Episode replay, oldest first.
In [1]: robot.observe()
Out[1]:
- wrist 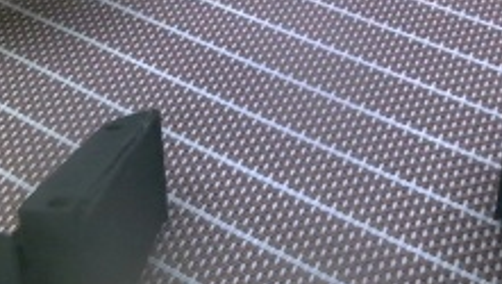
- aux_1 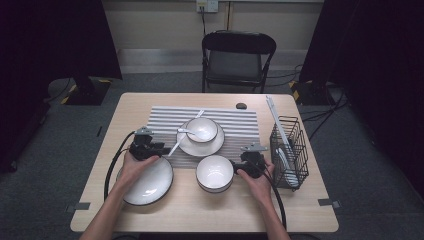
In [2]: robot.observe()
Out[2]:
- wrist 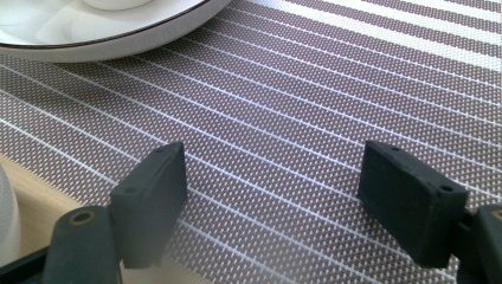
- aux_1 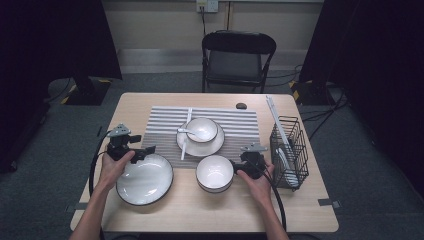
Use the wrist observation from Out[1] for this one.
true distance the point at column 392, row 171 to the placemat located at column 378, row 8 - 5 cm
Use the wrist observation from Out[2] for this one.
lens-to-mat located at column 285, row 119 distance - 12 cm
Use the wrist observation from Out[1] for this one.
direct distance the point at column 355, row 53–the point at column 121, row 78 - 6 cm
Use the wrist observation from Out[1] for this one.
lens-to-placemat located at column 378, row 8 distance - 13 cm
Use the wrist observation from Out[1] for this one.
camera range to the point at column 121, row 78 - 12 cm
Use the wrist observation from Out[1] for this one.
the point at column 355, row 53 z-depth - 12 cm
